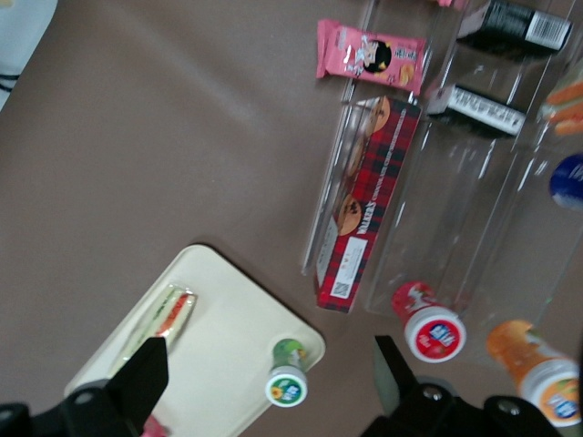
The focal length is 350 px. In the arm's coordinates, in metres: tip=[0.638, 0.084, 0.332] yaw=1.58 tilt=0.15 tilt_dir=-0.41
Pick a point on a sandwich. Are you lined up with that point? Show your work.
Sandwich: pixel (161, 320)
Where the gripper would land: (303, 194)
Error right in the picture ≈ -0.206 m
Error up in the picture ≈ -0.176 m
Picture right, in the arm's axes = (cos(yaw), sin(yaw)) = (cos(1.58), sin(1.58)) = (-0.009, 1.000)
Picture up, in the arm's axes = (-sin(yaw), cos(yaw)) = (-1.000, -0.009)
Move = error right × picture right + error up × picture up = -0.206 × (-0.009, 1.000) + (-0.176) × (-1.000, -0.009) = (0.178, -0.204) m
New position = tip + move = (0.638, 0.084) + (0.178, -0.204) = (0.816, -0.120) m
Distance to move = √(0.178² + (-0.204)²) = 0.271 m
Lined up (within 0.02 m)? 0.271 ≥ 0.02, so no
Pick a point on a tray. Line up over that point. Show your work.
Tray: pixel (227, 328)
Where the gripper would land: (303, 194)
Error right in the picture ≈ -0.119 m
Error up in the picture ≈ -0.206 m
Picture right, in the arm's axes = (cos(yaw), sin(yaw)) = (cos(1.58), sin(1.58)) = (-0.009, 1.000)
Picture up, in the arm's axes = (-sin(yaw), cos(yaw)) = (-1.000, -0.009)
Move = error right × picture right + error up × picture up = -0.119 × (-0.009, 1.000) + (-0.206) × (-1.000, -0.009) = (0.207, -0.117) m
New position = tip + move = (0.638, 0.084) + (0.207, -0.117) = (0.845, -0.033) m
Distance to move = √(0.207² + (-0.117)²) = 0.238 m
Lined up before the move (within 0.02 m)? 0.238 ≥ 0.02, so no
